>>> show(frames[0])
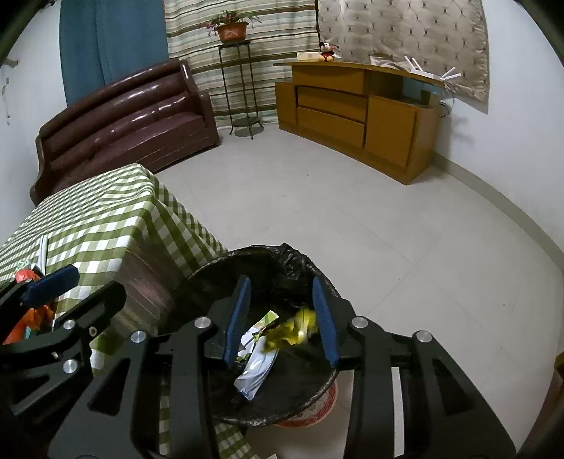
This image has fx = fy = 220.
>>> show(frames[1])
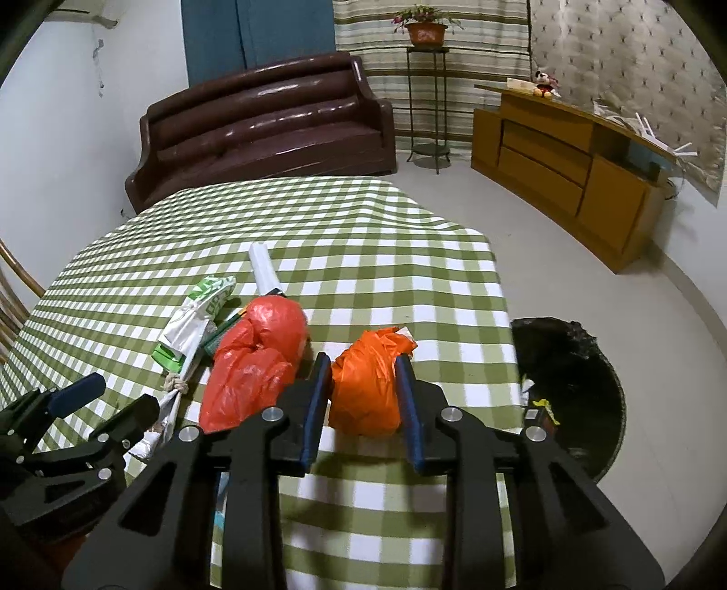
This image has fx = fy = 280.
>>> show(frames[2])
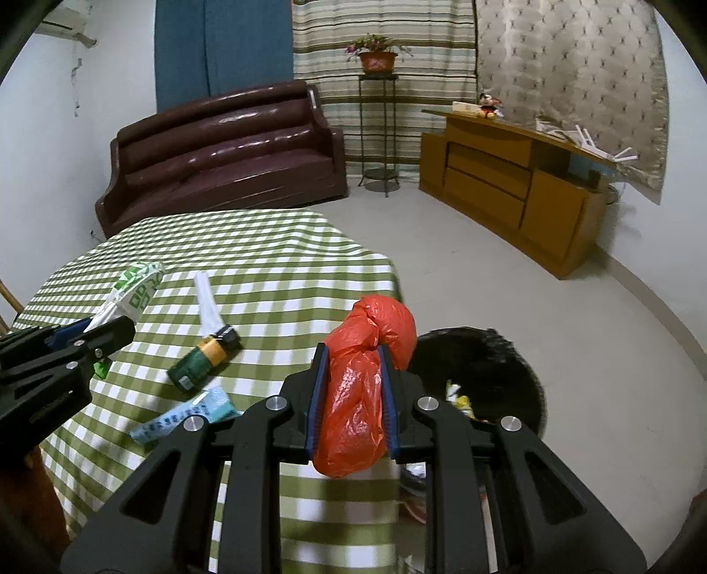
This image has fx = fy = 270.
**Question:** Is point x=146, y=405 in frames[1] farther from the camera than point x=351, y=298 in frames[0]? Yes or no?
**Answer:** No

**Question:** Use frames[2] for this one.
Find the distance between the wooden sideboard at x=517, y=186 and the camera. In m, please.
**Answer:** 1.169 meters

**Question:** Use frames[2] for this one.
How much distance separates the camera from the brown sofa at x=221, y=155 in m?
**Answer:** 1.692 meters

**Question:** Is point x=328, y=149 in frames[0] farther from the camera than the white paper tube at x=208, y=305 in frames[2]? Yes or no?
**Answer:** Yes

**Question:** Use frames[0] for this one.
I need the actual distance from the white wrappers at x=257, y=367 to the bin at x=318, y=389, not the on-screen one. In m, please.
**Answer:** 0.104 meters

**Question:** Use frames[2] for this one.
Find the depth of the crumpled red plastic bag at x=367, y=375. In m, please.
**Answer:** 0.100 meters

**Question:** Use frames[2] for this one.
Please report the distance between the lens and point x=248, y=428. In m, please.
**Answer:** 0.064 meters

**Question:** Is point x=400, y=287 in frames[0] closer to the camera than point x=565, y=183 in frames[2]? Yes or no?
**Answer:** Yes

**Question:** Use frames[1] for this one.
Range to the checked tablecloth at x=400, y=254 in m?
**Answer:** 0.222 meters

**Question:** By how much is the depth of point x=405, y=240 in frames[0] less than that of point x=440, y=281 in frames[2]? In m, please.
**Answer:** 0.301 meters

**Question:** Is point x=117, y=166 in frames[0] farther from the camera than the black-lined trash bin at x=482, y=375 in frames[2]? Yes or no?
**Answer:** Yes

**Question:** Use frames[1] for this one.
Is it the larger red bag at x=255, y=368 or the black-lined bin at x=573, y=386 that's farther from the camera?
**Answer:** The black-lined bin

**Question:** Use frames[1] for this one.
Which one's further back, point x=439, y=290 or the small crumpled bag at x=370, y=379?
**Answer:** Point x=439, y=290

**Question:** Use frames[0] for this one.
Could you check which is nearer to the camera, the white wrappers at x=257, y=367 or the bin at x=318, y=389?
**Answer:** The bin

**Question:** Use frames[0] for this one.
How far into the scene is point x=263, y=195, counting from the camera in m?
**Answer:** 1.171 meters

